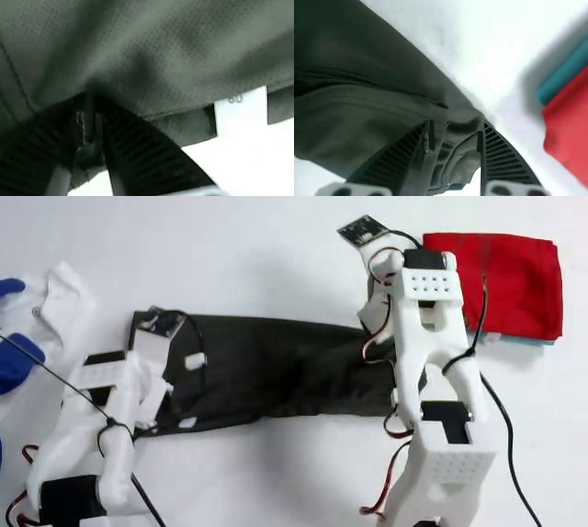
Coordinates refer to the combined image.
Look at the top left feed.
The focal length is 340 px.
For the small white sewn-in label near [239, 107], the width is 0.019 m.
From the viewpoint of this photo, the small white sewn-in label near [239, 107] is 0.126 m away.
